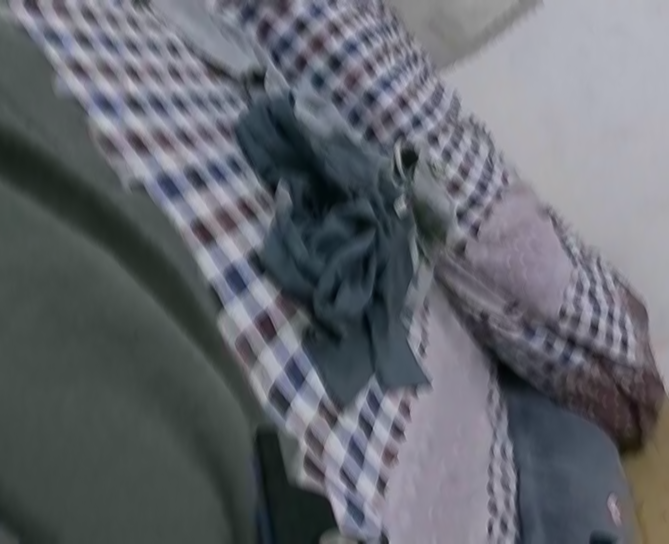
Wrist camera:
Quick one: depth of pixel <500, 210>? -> That's 101.1 cm.
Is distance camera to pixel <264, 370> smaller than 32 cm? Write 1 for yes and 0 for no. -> 0
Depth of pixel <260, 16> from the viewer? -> 89.9 cm, roughly.
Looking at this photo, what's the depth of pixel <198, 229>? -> 42.6 cm or so.
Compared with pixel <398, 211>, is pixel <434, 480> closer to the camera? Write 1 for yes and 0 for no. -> 1
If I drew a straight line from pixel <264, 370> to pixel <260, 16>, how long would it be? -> Estimated: 74.6 cm.
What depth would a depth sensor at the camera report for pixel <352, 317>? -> It's roughly 53.3 cm from the lens.
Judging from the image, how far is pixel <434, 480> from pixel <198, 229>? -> Straight line: 39.9 cm.
